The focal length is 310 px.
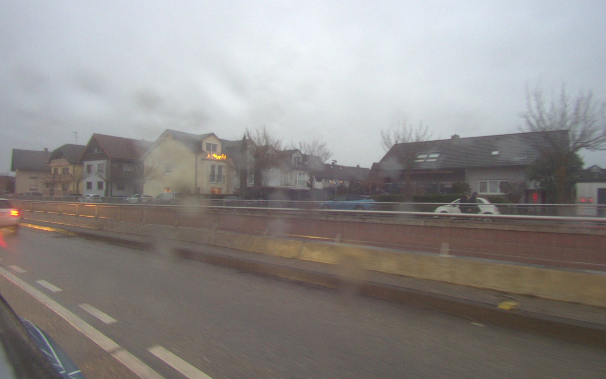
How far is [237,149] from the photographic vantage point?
3917cm

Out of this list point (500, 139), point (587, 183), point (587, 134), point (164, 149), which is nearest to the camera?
point (587, 134)

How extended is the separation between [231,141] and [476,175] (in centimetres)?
2722

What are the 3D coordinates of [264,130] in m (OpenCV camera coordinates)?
(-3.98, -6.52, 36.68)

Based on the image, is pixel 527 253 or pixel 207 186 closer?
pixel 527 253

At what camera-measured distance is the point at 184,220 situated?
9687 mm

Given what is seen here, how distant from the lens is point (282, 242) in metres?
18.0

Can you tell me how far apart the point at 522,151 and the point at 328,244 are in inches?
962

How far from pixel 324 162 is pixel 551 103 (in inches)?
436

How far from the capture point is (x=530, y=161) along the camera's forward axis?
27.9m

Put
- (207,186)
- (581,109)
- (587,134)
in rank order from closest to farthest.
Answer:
(587,134)
(581,109)
(207,186)

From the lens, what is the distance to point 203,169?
3858 centimetres

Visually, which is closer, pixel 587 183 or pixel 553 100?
pixel 553 100

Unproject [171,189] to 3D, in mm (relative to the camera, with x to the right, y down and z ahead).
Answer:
(-16057, 95, 39877)

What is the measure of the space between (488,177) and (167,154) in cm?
3655

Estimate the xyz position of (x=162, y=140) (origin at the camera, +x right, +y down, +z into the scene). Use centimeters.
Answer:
(-1764, -603, 4100)

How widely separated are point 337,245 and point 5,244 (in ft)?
41.5

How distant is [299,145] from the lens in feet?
61.8

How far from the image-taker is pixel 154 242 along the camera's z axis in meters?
9.83

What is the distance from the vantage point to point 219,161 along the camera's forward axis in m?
39.9

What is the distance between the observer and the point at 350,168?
259 ft

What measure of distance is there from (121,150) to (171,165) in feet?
51.1

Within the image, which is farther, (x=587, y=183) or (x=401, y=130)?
(x=587, y=183)
